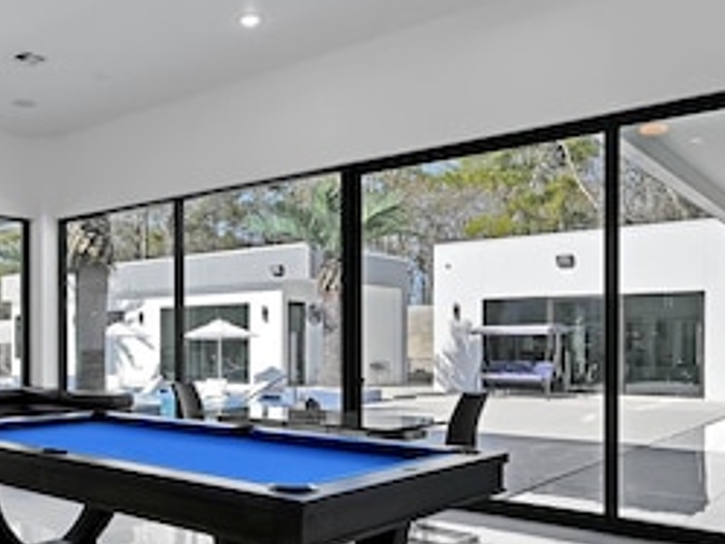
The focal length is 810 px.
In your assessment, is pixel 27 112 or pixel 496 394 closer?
pixel 496 394

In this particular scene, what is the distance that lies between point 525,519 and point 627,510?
0.65 meters

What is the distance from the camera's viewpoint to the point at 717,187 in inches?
238

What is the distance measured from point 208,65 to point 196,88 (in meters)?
0.65

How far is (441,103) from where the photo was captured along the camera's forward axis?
6.44 meters

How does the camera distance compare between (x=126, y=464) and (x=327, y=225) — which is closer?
(x=126, y=464)

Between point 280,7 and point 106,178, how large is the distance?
11.2 ft

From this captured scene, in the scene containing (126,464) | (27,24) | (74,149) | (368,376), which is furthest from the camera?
(74,149)

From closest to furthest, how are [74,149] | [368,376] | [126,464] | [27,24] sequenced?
1. [126,464]
2. [27,24]
3. [368,376]
4. [74,149]

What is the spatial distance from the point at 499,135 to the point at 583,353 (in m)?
1.61

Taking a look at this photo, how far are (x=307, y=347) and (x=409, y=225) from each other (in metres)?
1.41

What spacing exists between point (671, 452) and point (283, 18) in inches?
157

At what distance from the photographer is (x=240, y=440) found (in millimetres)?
3917

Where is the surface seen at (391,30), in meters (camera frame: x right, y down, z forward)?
(0.13, -1.81, 6.63)

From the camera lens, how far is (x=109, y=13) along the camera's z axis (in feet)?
19.0

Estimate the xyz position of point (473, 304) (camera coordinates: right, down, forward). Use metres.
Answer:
(0.76, 0.27, 6.66)

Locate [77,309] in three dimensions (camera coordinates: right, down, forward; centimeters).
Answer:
(-329, 42, 892)

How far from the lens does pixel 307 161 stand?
7078 millimetres

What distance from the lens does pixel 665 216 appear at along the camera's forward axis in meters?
6.02

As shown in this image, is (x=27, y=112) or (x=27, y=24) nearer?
(x=27, y=24)

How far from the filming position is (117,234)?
8677mm

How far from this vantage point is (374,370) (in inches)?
272

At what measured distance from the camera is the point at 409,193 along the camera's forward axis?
679cm
